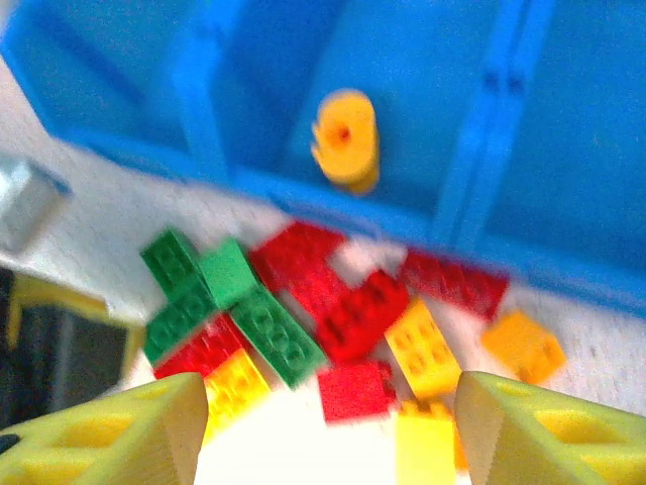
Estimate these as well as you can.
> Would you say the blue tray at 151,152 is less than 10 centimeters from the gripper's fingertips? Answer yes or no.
No
